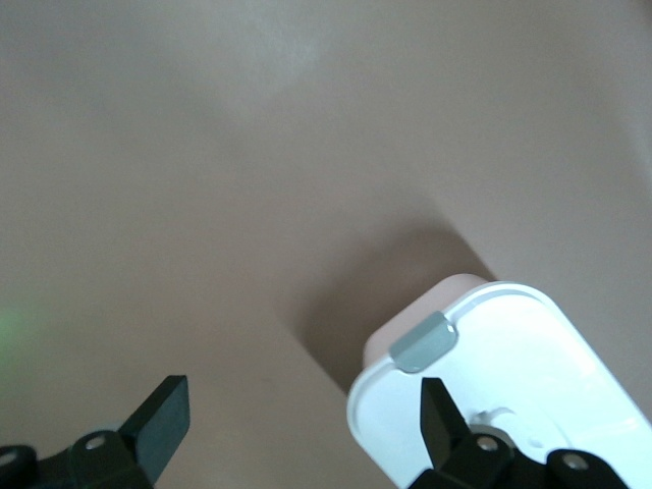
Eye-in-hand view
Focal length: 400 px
Question: How far is the lid at pixel (520, 372) from the end effector fingertips?
A. 163 mm
B. 299 mm
Answer: B

